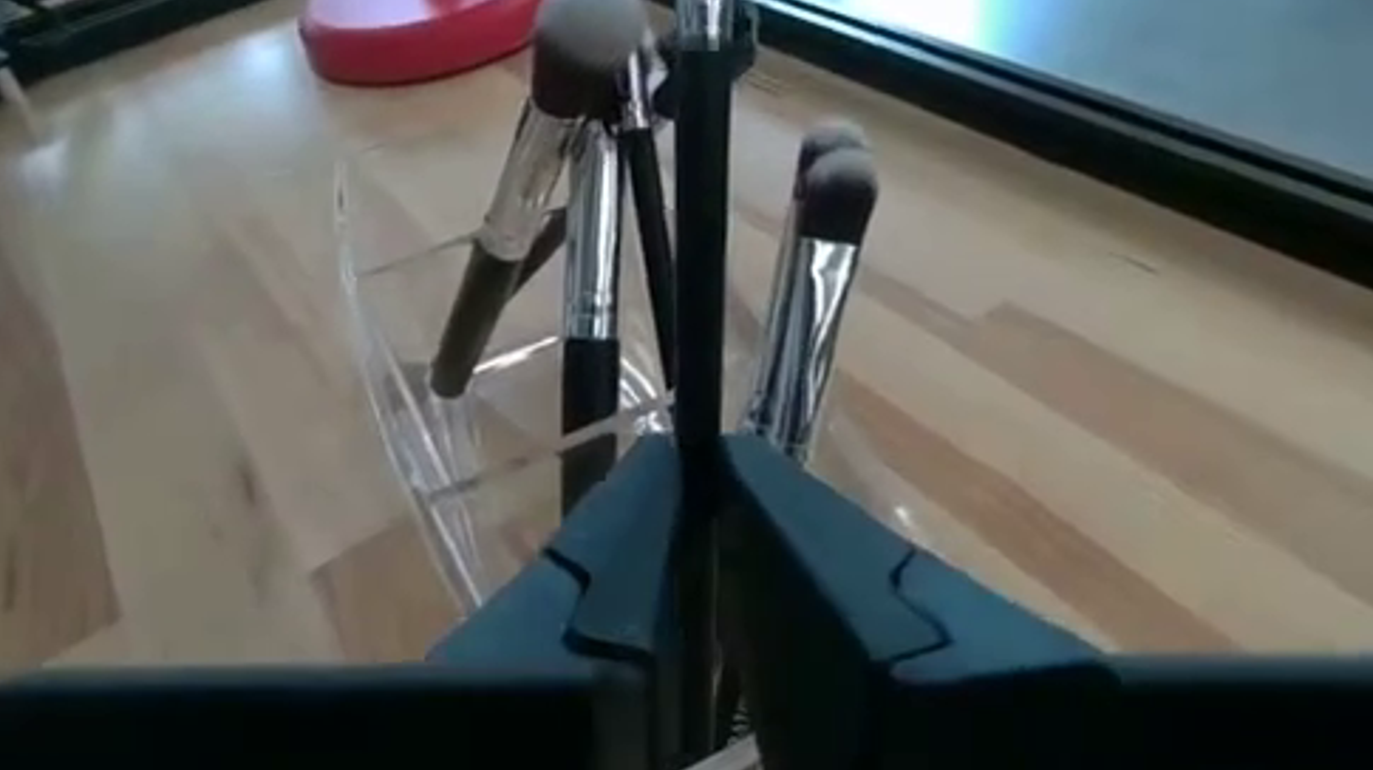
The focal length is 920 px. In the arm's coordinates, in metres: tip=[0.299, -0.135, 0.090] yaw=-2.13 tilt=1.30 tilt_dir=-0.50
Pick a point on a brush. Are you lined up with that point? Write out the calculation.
Brush: at (694, 114)
Spot straight below the gripper: (711, 466)
Gap right in the image ~ 0.005 m
Gap up in the image ~ 0.009 m
Image right, in the arm's axes = (cos(yaw), sin(yaw)) = (cos(-2.13), sin(-2.13)) = (-0.531, -0.848)
Image up, in the arm's axes = (-sin(yaw), cos(yaw)) = (0.848, -0.531)
Move = gap right * image right + gap up * image up = 0.005 * (-0.531, -0.848) + 0.009 * (0.848, -0.531) = (0.005, -0.009) m
Goal = tip + move = (0.299, -0.135) + (0.005, -0.009) = (0.304, -0.144) m
Distance to move = sqrt(0.005**2 + (-0.009)**2) = 0.010 m
Lined up (within 0.02 m)? 0.010 < 0.02, so yes
